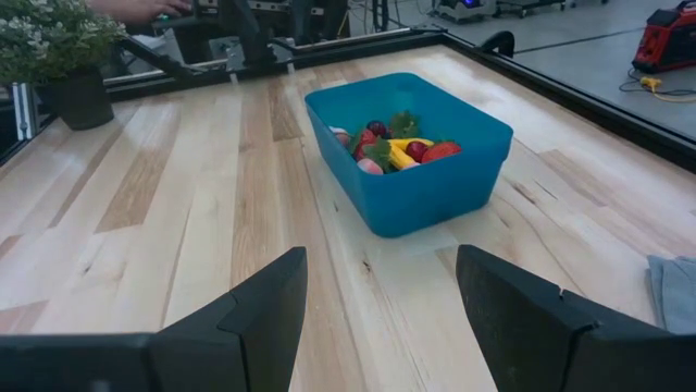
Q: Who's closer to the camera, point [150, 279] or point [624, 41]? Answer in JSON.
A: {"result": "point [150, 279]"}
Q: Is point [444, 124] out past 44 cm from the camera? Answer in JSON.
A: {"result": false}
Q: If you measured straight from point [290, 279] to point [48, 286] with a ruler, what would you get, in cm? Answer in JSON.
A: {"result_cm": 30.4}
